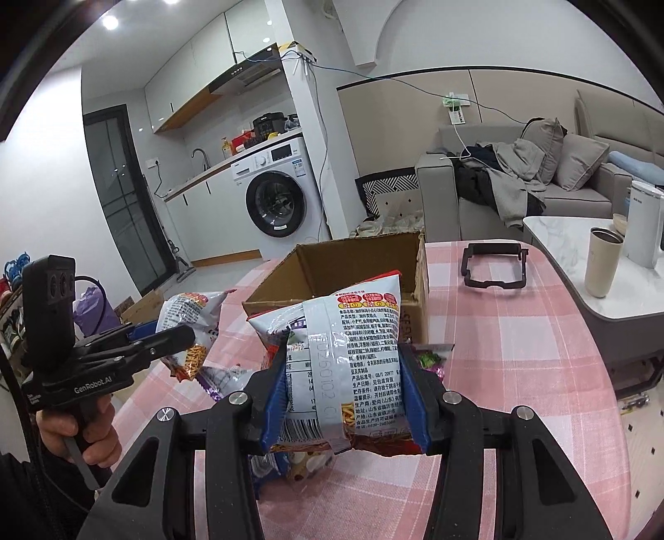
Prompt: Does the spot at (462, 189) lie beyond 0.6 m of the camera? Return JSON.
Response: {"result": true}

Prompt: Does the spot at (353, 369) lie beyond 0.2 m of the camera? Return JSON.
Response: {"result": false}

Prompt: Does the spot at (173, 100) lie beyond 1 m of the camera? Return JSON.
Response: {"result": true}

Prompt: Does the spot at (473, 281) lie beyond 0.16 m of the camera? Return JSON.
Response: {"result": true}

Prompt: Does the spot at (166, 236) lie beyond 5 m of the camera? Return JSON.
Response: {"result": false}

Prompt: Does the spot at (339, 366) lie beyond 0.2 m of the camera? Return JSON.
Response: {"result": false}

